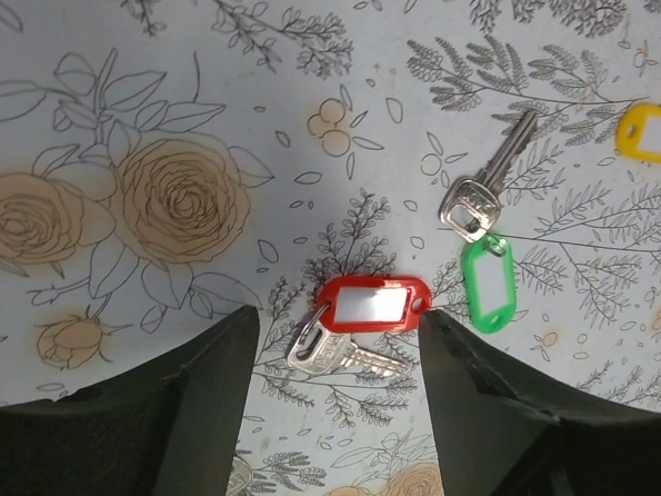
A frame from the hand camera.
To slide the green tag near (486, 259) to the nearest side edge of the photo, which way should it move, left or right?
right
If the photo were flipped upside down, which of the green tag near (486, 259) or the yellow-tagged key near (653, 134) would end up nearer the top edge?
the green tag
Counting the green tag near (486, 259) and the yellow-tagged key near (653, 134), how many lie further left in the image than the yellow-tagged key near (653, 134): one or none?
one
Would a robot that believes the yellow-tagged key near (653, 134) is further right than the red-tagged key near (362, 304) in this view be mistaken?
no
